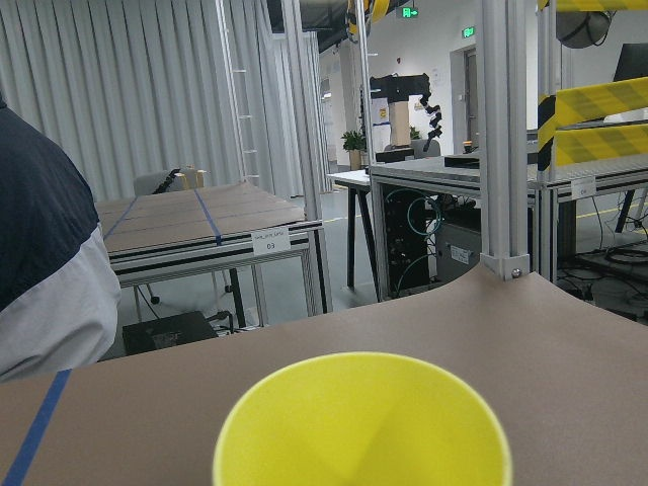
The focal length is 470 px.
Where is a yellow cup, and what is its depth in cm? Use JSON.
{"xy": [349, 419], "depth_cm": 18.8}
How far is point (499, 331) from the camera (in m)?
0.356
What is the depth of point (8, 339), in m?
0.536
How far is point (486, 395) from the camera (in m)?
0.280
